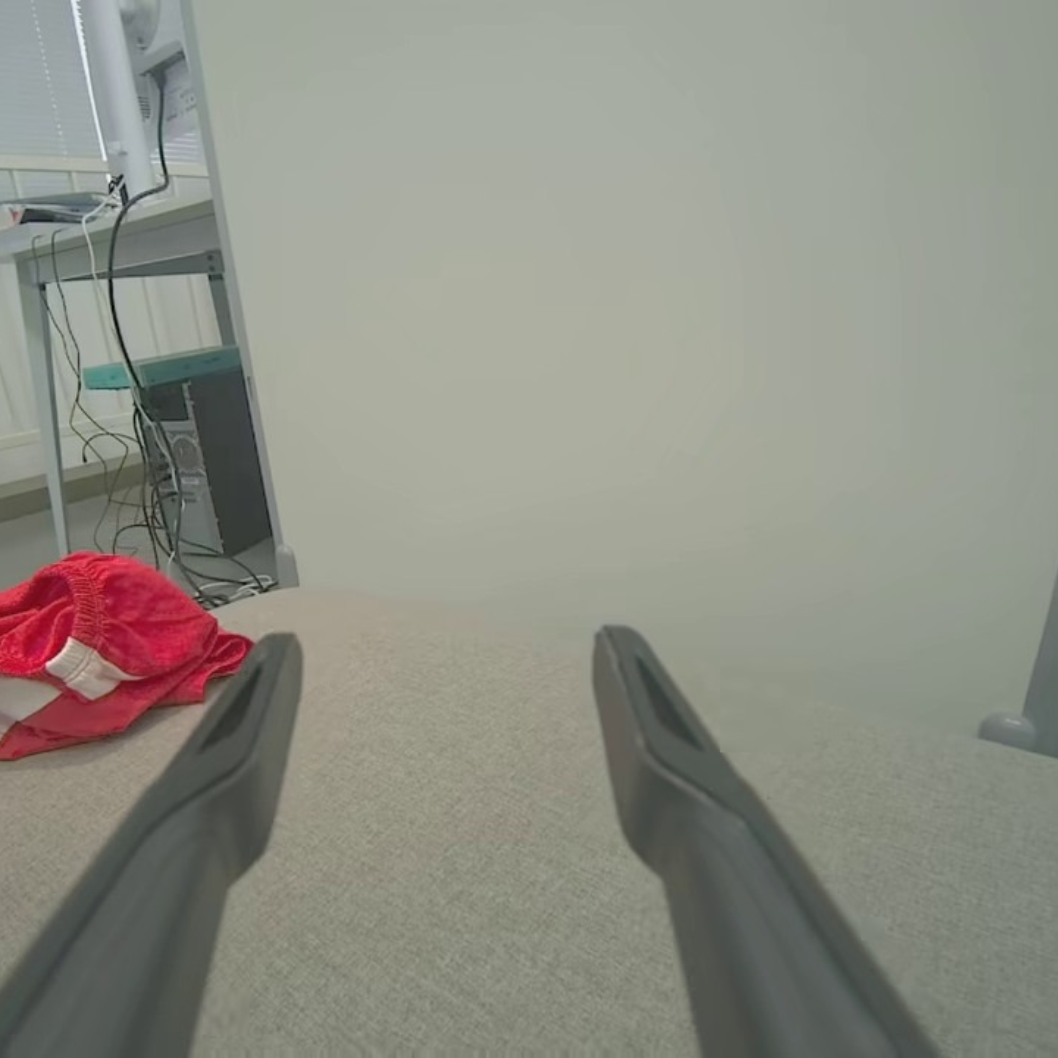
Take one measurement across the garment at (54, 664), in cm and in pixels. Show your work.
True size: about 9.5 cm
Edge pixels: (23, 582), (84, 743)
Size in pixels = sqrt((84 - 23)^2 + (743 - 582)^2) = 172 px
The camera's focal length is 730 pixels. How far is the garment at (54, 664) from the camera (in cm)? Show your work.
Depth = focal length * true size / size in pixels = 730 * 9.5 / 172 = 40.3 cm
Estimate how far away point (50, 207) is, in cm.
127.7
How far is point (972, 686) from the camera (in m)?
0.586
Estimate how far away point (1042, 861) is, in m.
0.266
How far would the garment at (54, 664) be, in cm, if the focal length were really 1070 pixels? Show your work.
Depth = focal length * true size / size in pixels = 1070 * 9.5 / 172 = 59.1 cm
